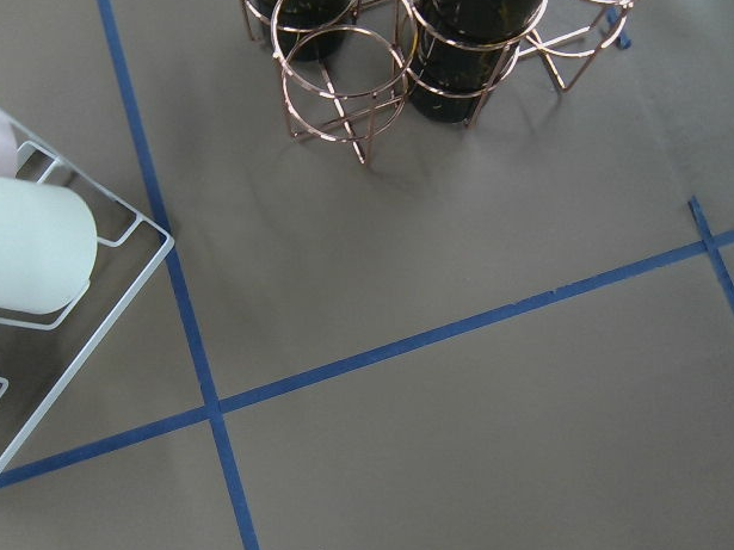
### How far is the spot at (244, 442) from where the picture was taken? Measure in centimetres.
39.2 cm

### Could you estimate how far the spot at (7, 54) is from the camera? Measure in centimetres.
43.6 cm

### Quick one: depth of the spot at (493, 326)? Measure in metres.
0.416 m

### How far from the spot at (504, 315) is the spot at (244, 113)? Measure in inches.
10.0 in

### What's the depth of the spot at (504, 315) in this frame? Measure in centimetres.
41.8 cm

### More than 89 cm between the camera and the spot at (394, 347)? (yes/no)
no

